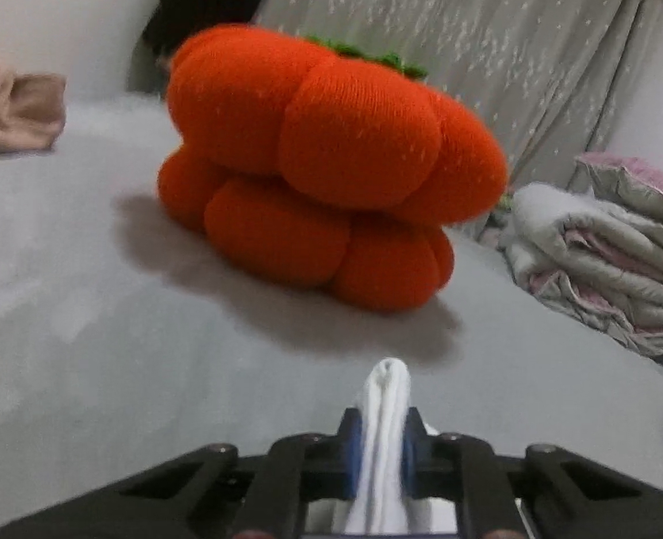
### Identify the one closer to the camera: the spot at pixel 537,419 or the spot at pixel 660,406.
spot at pixel 537,419

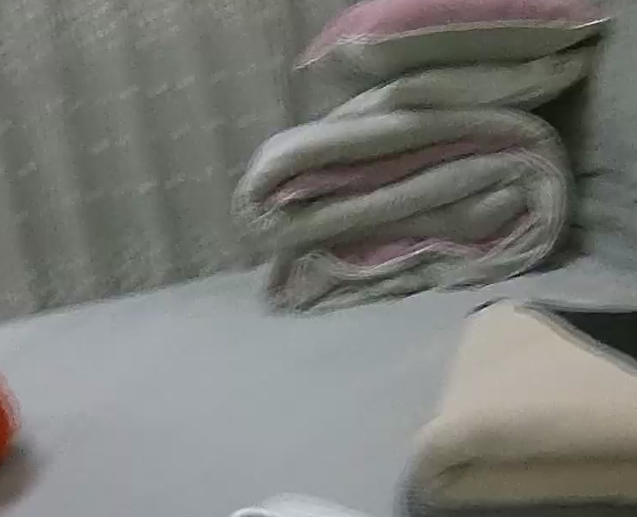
### Identify the one closer to the camera: the spot at pixel 4,431 or the spot at pixel 57,2.
spot at pixel 4,431

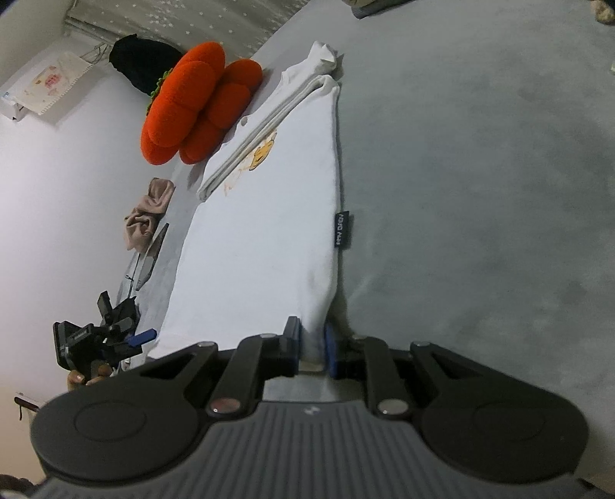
### Identify the one closer to the camera: the spot at pixel 143,63 or the spot at pixel 100,284.
spot at pixel 100,284

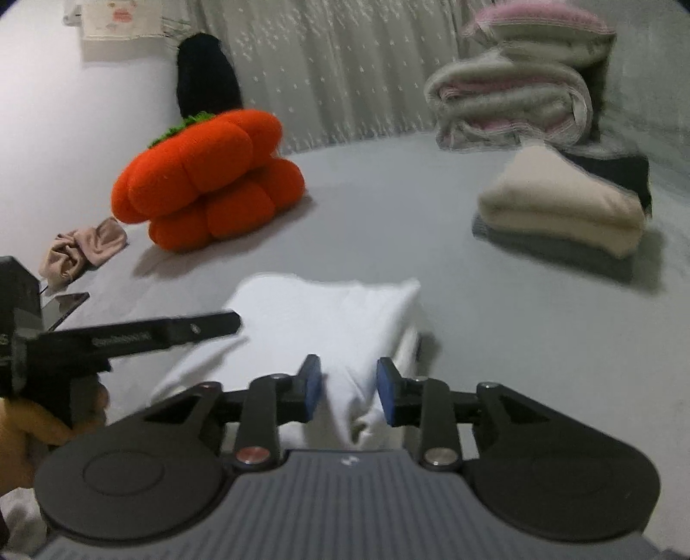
### Identify the one closer to the camera: the spot at pixel 437,432 or the spot at pixel 191,110.
spot at pixel 437,432

